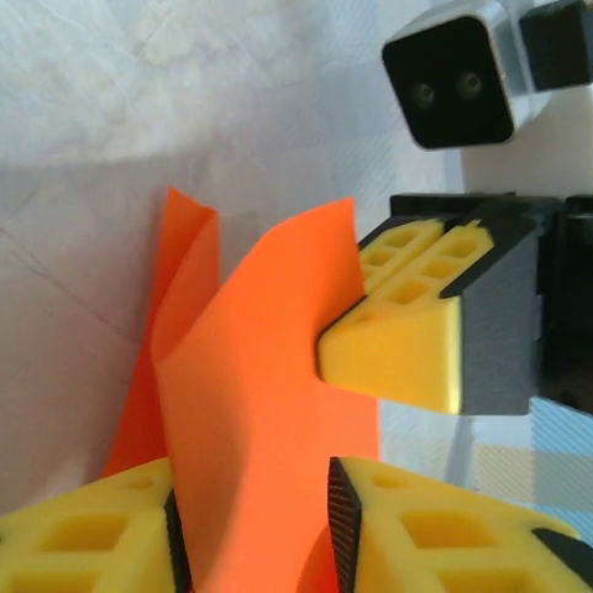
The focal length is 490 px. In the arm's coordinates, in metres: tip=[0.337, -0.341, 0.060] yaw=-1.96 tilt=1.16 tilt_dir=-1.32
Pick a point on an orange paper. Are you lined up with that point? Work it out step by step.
Orange paper: at (256, 426)
Going straight down, the gripper lands at: (225, 476)
Gap right in the image ≈ 0.015 m
Gap up in the image ≈ 0.008 m
Image right, in the arm's axes = (cos(yaw), sin(yaw)) = (cos(-1.96), sin(-1.96)) = (-0.379, -0.925)
Image up, in the arm's axes = (-sin(yaw), cos(yaw)) = (0.925, -0.379)
Move = gap right × image right + gap up × image up = 0.015 × (-0.379, -0.925) + 0.008 × (0.925, -0.379) = (0.002, -0.017) m
New position = tip + move = (0.337, -0.341) + (0.002, -0.017) = (0.339, -0.358) m
Length of the move = √(0.002² + (-0.017)²) = 0.017 m
Lined up (within 0.02 m)? 0.017 < 0.02, so yes
